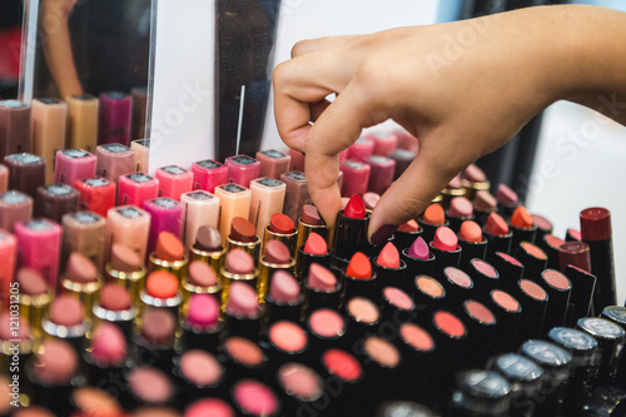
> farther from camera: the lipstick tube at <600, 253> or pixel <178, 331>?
The lipstick tube at <600, 253> lies farther out.
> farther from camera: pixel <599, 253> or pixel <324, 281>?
Pixel <599, 253> lies farther out.
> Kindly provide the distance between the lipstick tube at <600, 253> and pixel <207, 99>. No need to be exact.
Straight line: 11 inches.
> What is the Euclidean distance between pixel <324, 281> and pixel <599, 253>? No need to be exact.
About 8 inches, straight-line.
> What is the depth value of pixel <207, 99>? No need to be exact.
Somewhere near 25 inches.
